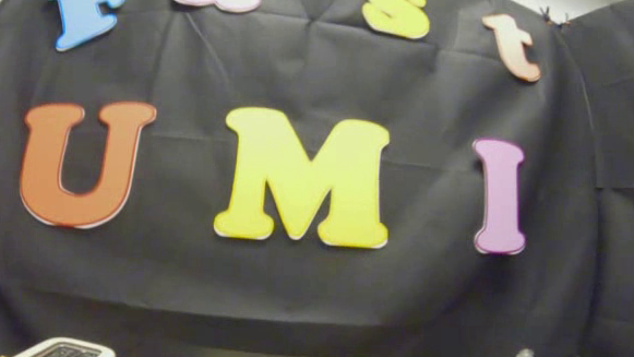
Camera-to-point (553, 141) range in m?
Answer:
Around 0.844 meters
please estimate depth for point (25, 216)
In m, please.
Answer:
Around 0.565 meters
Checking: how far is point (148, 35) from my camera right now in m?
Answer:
Around 0.714 meters
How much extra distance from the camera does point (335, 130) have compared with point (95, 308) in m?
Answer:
Around 0.203 meters
